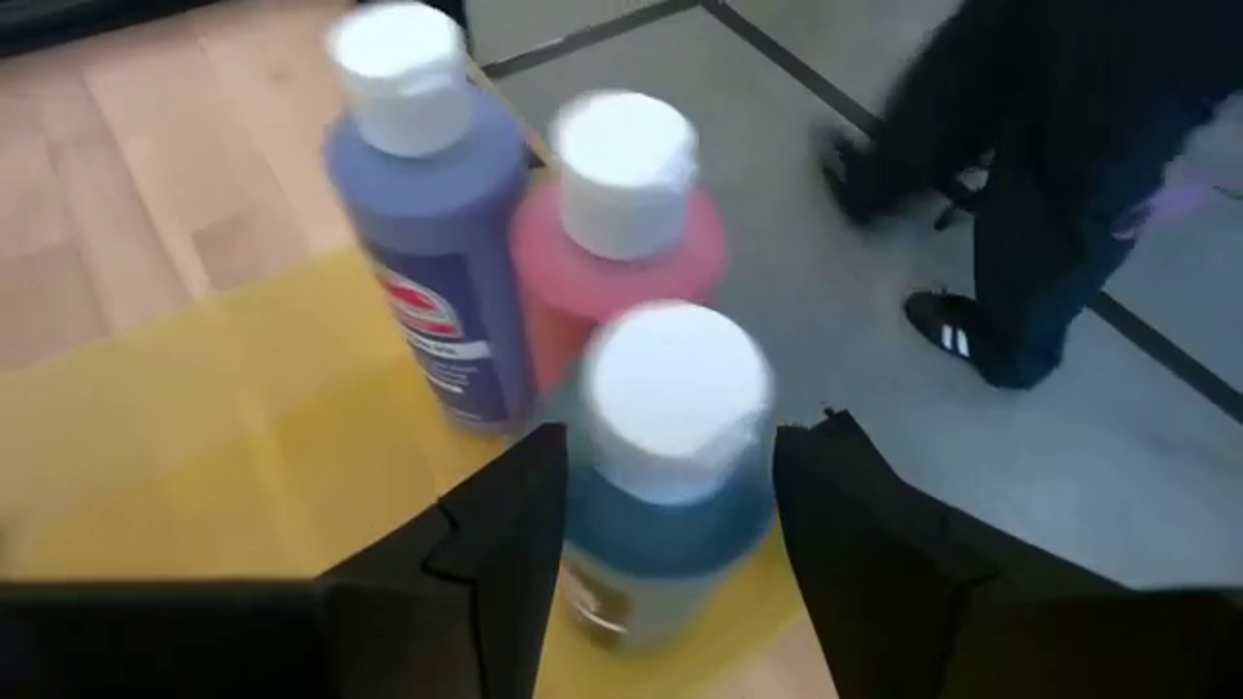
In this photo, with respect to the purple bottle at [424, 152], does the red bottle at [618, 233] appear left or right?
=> Right.
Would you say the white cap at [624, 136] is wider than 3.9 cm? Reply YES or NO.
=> NO.
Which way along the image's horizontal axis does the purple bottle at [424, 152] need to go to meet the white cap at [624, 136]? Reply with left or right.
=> Right.
